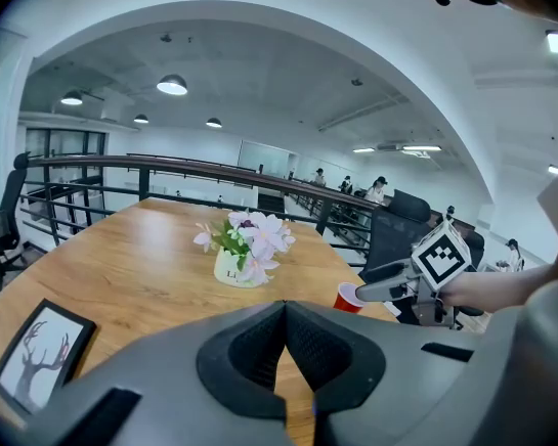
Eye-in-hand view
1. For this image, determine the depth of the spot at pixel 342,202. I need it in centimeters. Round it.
Approx. 108 cm.
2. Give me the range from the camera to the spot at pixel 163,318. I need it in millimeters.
Approx. 213 mm.
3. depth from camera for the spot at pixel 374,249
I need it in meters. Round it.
Approx. 0.92 m.
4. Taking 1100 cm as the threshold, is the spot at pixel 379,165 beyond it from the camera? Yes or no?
No.
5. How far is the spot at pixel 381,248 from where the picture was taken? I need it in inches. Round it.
Approx. 36 in.
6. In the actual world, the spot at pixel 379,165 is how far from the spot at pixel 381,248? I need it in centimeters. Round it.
Approx. 588 cm.
